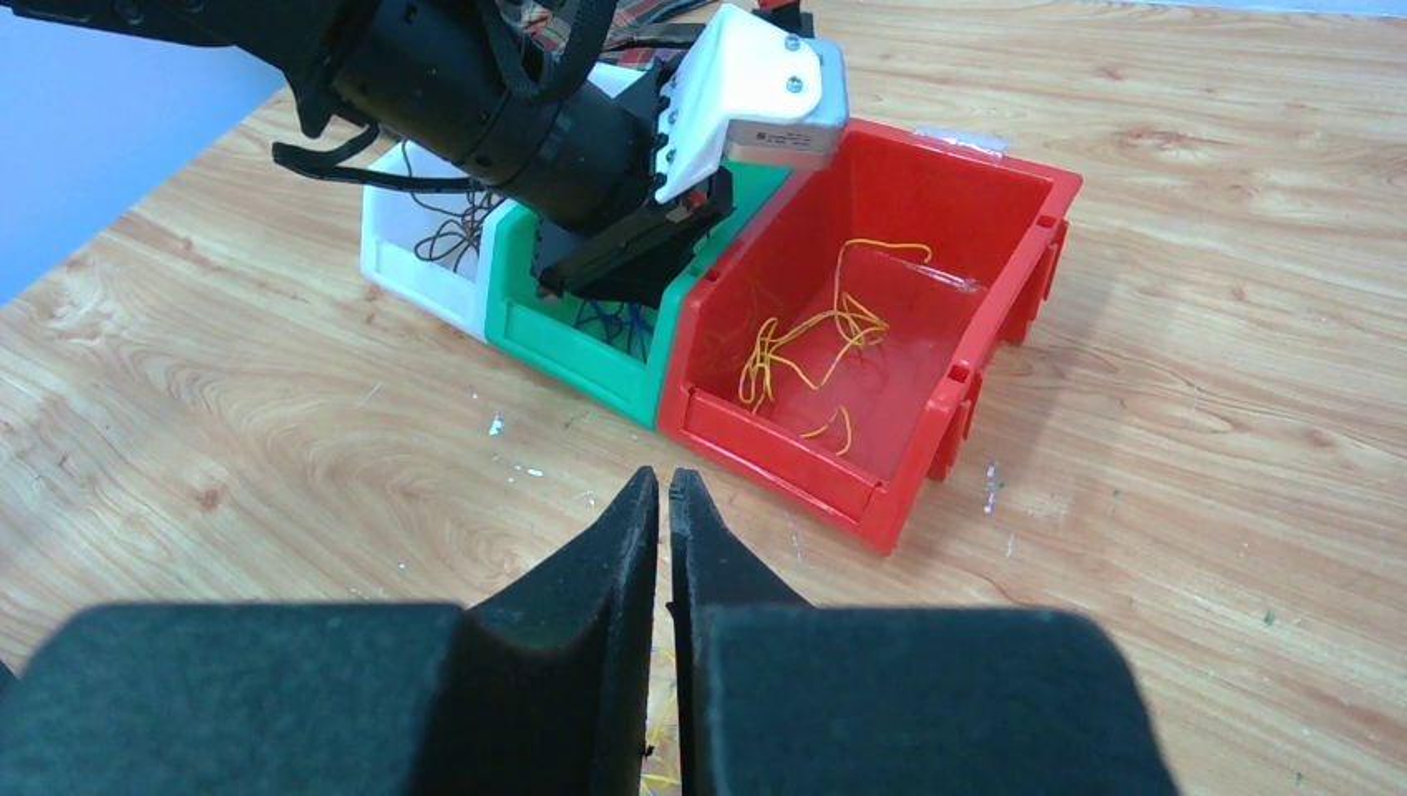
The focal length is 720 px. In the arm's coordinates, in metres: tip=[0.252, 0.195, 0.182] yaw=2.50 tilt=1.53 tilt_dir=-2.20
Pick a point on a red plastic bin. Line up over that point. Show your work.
Red plastic bin: at (911, 189)
Where the gripper would land: (764, 704)
Error right in the image ≈ 0.092 m
Error up in the image ≈ 0.224 m
Image right, in the arm's axes = (cos(yaw), sin(yaw)) = (cos(2.50), sin(2.50)) = (-0.801, 0.598)
Image up, in the arm's axes = (-sin(yaw), cos(yaw)) = (-0.598, -0.801)
Move = error right × image right + error up × image up = 0.092 × (-0.801, 0.598) + 0.224 × (-0.598, -0.801) = (-0.208, -0.124) m
New position = tip + move = (0.252, 0.195) + (-0.208, -0.124) = (0.044, 0.071) m
Distance to move = √((-0.208)² + (-0.124)²) = 0.242 m
Lined up before moving (within 0.02 m)? 0.242 ≥ 0.02, so no
